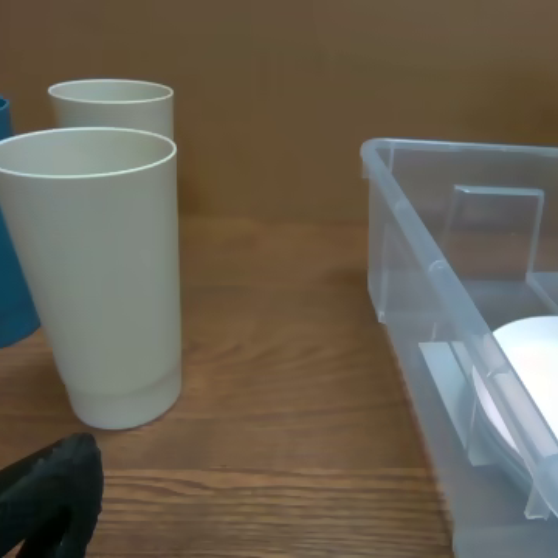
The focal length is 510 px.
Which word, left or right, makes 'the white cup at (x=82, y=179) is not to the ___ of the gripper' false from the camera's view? left
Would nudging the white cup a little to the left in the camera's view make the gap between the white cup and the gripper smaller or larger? larger
